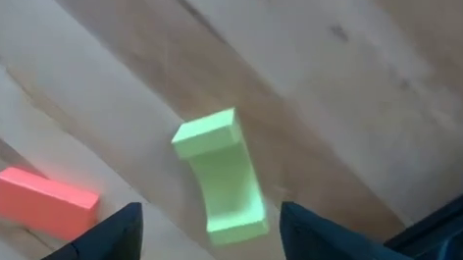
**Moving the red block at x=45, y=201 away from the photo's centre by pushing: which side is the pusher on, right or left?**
right

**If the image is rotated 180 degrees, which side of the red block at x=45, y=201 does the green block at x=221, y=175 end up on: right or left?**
left

